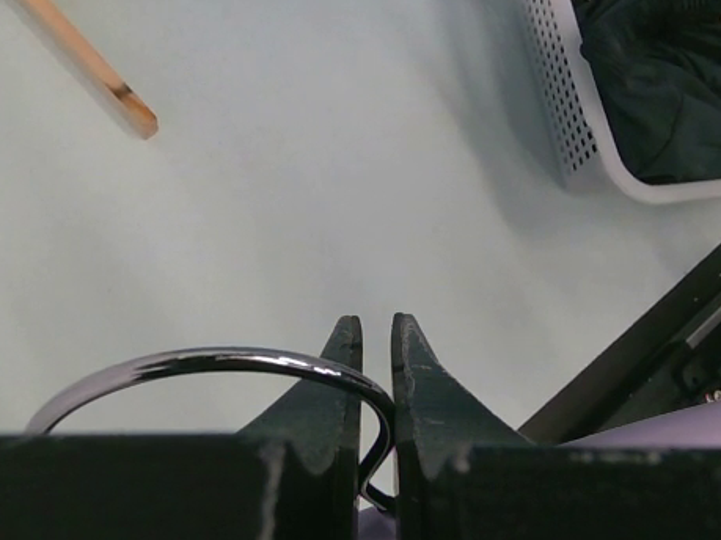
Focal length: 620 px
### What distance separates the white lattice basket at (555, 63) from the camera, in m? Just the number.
0.479

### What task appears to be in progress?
Handling a curved metal hook

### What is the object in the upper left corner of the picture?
It is a slender, light brown object that looks like a wooden stick.

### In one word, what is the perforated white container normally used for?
Storage

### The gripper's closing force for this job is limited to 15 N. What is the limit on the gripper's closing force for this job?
15 N

